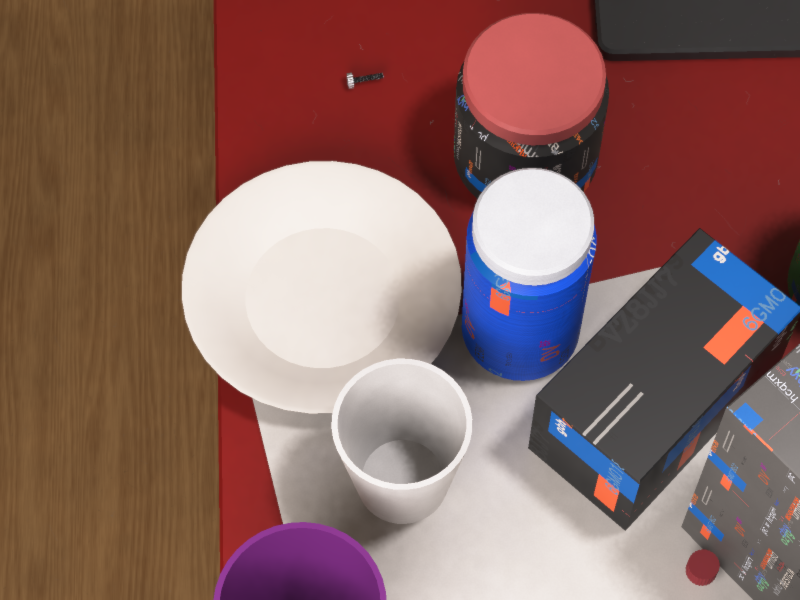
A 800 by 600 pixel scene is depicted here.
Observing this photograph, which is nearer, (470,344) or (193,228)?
(470,344)

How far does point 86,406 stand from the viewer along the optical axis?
1915 mm

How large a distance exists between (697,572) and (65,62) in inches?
47.27

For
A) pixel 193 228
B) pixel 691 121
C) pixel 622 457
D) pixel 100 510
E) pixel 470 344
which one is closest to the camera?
pixel 622 457

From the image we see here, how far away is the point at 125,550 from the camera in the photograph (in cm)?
185.4

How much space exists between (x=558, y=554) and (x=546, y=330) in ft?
0.40

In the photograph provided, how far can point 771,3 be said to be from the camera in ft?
3.98

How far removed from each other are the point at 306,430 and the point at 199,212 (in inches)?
36.31

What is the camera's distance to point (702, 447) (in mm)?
1100

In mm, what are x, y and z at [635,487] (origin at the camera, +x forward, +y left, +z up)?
(1022, -120, -95)

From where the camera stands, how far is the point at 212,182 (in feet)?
6.62

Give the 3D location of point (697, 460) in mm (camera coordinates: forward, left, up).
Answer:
(1099, -163, -88)

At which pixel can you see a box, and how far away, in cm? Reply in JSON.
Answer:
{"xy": [660, 377], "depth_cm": 103.5}

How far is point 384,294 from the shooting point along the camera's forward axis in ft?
3.73

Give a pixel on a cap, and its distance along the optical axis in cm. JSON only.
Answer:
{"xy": [702, 567], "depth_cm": 106.1}

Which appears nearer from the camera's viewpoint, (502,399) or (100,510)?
(502,399)

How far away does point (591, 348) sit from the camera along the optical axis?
1042 mm

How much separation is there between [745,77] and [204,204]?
89.9cm

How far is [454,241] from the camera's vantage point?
115.8 centimetres
